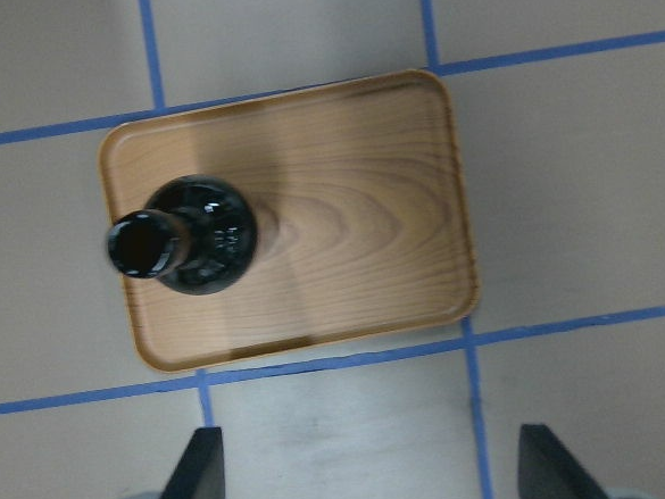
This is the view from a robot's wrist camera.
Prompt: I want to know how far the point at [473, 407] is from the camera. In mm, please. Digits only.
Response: 482

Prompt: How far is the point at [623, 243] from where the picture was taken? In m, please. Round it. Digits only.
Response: 0.47

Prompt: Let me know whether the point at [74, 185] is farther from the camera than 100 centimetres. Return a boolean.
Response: false

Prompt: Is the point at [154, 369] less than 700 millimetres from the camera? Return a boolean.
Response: true

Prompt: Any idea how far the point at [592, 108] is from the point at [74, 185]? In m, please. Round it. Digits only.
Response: 0.47

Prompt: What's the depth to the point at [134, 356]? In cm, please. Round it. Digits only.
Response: 48

